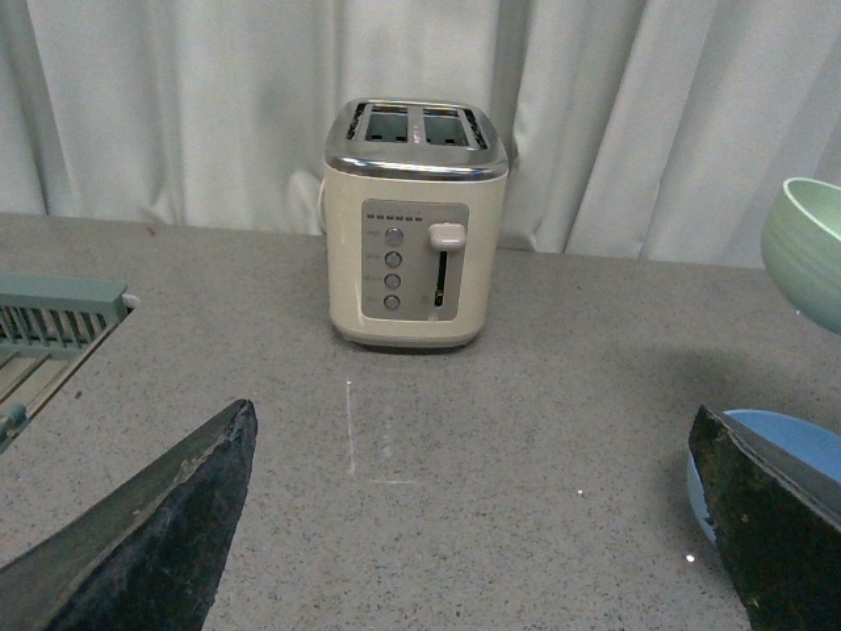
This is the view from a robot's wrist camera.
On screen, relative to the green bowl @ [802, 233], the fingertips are lower.
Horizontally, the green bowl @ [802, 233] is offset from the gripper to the right.
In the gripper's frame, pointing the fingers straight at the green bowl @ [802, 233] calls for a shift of 8.8 in right and 1.7 in down.
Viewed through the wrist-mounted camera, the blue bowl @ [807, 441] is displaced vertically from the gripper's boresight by 7.5 in down.
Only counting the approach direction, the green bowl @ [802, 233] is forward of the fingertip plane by 8.8 in.
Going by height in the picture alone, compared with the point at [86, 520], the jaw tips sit higher.
